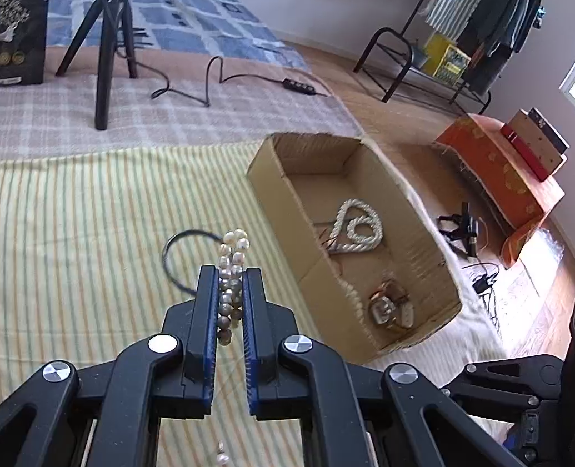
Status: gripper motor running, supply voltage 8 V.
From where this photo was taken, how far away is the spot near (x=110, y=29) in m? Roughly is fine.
approximately 0.29 m
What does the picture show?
A black gripper holds a beaded item above a cloth-covered surface, next to an open brown box with a few things inside.
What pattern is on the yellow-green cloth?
Striped
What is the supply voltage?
The supply voltage is 8 V.
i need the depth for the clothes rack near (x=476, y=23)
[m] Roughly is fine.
approximately 1.73 m
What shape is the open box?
Rectangular
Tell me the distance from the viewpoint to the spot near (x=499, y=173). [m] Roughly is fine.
approximately 1.46 m
